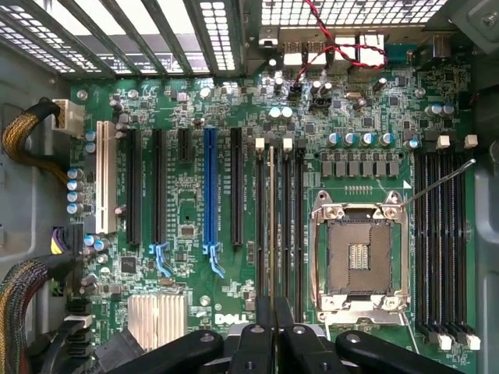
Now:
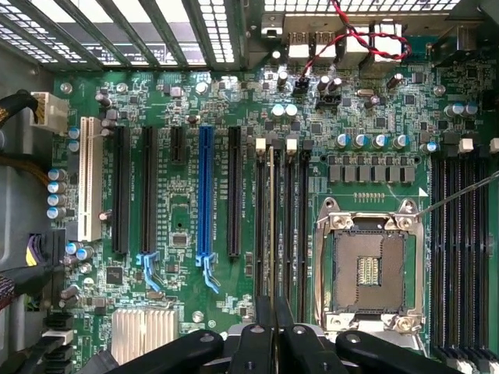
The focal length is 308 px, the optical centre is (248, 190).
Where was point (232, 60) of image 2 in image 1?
[233, 68]
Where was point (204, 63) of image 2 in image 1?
[208, 70]
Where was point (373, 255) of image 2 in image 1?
[362, 242]
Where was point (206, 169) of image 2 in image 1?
[210, 167]
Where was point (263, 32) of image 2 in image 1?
[261, 43]
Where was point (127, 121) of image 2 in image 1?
[138, 124]
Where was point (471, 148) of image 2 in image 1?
[448, 144]
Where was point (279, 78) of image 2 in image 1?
[275, 83]
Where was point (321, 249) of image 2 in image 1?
[315, 237]
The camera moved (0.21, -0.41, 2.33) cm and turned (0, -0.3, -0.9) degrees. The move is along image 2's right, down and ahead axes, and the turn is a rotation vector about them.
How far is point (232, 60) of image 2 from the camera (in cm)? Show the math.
In image 1: (233, 68)
Lens distortion: small
With the camera's turn undone = (233, 68) rotated by (0, 0.3, 0.9) degrees = (237, 68)
Parallax in y = 68 - 60 = 8 px, too small to triangulate
Depth by eye ~ 21.0 cm
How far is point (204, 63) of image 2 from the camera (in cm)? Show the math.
In image 1: (208, 70)
Lens distortion: small
With the camera's turn undone = (208, 70) rotated by (0, 0.3, 0.9) degrees = (212, 69)
Parallax in x = 212 - 204 = 8 px, too small to triangulate
Depth by eye ~ 21.6 cm
